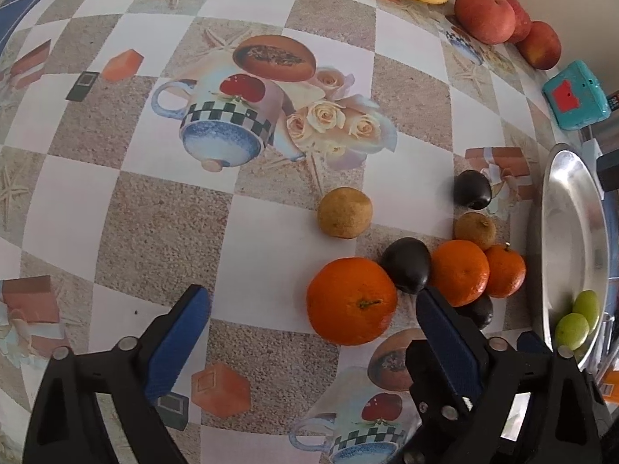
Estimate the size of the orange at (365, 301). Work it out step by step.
Physical size ≈ 3.8 cm
Edges: (306, 301), (397, 301)
Size in pixels = 397 − 306 = 91 px
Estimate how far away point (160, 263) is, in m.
0.114
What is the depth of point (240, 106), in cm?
13.9
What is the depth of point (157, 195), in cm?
12.0
